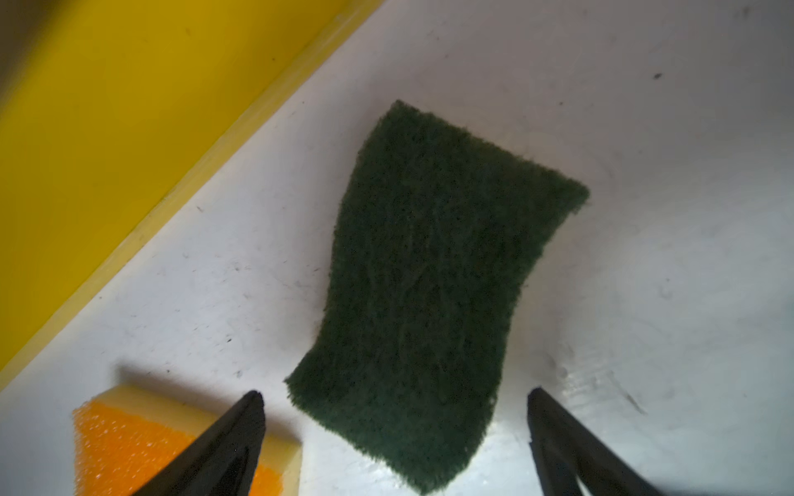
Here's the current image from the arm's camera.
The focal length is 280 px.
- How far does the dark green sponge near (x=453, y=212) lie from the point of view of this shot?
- 0.089 m
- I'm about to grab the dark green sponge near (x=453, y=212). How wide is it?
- 0.061 m
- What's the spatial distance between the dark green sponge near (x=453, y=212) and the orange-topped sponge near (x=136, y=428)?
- 0.173 m
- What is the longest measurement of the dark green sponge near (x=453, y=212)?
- 0.109 m
